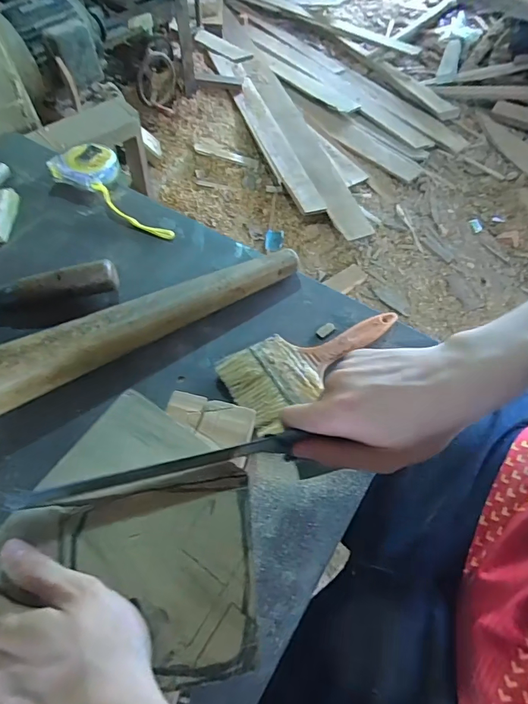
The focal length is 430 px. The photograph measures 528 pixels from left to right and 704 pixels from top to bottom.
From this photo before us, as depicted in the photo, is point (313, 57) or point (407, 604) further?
point (313, 57)

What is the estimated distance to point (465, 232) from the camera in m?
1.681

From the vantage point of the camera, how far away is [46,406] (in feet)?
1.278

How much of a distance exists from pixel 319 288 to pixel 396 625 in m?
0.320

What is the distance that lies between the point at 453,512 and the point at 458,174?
1.889 meters

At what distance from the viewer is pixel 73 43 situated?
3.782 feet

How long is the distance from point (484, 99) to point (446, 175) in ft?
1.673

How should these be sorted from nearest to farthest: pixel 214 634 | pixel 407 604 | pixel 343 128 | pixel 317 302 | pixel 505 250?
pixel 214 634 → pixel 407 604 → pixel 317 302 → pixel 505 250 → pixel 343 128

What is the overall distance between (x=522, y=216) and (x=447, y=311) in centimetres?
58.2

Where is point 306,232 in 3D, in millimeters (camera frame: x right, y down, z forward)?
(164, -461, 1663)

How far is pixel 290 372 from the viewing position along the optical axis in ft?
1.318

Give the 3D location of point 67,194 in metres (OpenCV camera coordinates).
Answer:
(-0.250, -0.200, 0.549)

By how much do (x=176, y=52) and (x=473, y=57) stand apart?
1.539m

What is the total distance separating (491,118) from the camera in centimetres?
198.7

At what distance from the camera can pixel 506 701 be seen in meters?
0.283

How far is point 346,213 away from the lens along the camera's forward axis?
1684 millimetres

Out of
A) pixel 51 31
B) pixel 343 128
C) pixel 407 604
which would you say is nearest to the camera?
pixel 407 604

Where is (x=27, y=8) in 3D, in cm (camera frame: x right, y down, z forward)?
(-62.2, -90.2, 113.4)

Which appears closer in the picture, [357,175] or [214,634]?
[214,634]

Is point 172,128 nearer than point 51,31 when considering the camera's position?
No

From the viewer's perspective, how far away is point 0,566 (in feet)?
0.860

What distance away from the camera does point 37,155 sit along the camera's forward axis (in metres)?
0.591
